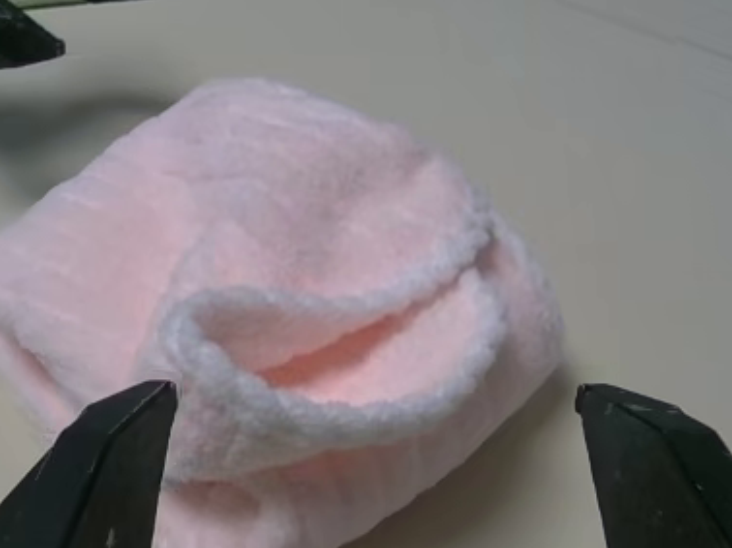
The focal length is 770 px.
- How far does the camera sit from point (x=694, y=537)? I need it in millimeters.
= 88
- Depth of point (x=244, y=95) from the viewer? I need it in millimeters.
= 259
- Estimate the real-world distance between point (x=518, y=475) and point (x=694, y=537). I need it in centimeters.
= 12.9
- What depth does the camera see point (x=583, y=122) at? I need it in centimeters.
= 37.2
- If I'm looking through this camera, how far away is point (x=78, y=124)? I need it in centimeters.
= 34.8
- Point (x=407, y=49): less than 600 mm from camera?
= Yes
